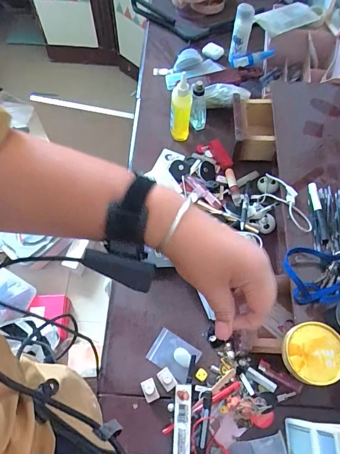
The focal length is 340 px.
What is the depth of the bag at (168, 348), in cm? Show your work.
Opposite edges: (158, 334), (198, 361)
Physical span ~ 8.4 cm
Apparent span = sqrt((198 - 158)**2 + (361 - 334)**2) = 48 px
Depth = focal length * physical span / apparent span = 340 * 8.4 / 48 = 59.5 cm
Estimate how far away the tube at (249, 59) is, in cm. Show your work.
Opposite edges: (229, 61), (274, 54)
Physical span ~ 11.8 cm
Apparent span = sqrt((274 - 229)**2 + (61 - 54)**2) = 46 px
Depth = focal length * physical span / apparent span = 340 * 11.8 / 46 = 87.2 cm
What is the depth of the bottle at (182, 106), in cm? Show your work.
Opposite edges: (183, 72), (178, 141)
Physical span ~ 15.5 cm
Apparent span = sqrt((183 - 178)**2 + (141 - 72)**2) = 69 px
Depth = focal length * physical span / apparent span = 340 * 15.5 / 69 = 76.4 cm
